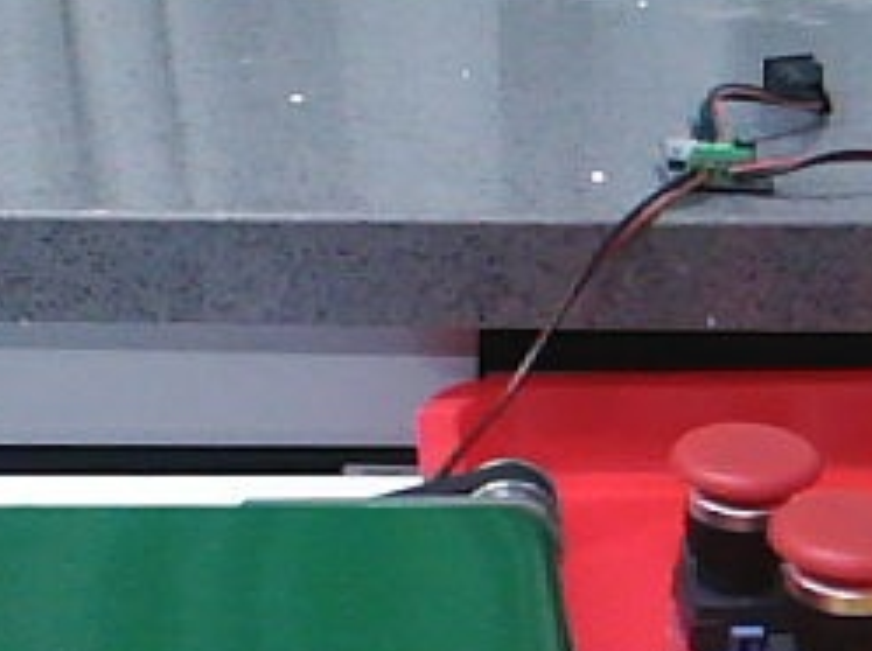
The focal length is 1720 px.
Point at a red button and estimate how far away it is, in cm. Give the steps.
Pixel: (747, 463)
Edges: (674, 465), (821, 465)
Apparent size = 821 - 674 = 147 px
Physical size ≈ 3.6 cm
Distance from the camera = focal length * physical size / apparent size = 1720 * 3.6 / 147 = 42.1 cm
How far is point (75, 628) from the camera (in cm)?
37.2
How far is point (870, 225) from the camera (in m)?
0.554
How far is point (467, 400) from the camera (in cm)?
58.1
